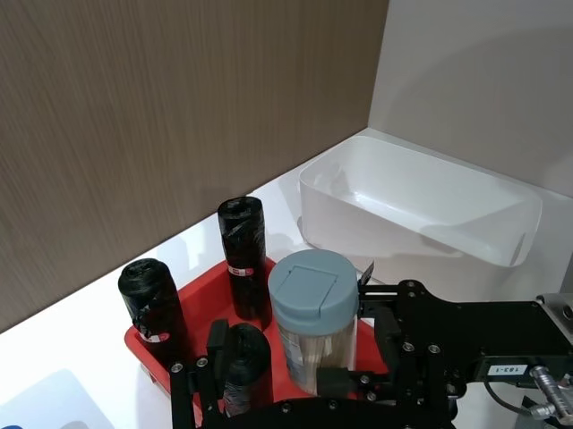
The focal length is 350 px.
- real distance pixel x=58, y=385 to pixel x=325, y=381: 33.8 centimetres
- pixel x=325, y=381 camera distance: 19.7 centimetres
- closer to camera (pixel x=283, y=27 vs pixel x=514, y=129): pixel x=283, y=27
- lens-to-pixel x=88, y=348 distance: 41.4 centimetres
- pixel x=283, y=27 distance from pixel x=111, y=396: 55.2 centimetres
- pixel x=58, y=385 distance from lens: 37.8 centimetres
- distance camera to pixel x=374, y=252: 46.4 centimetres
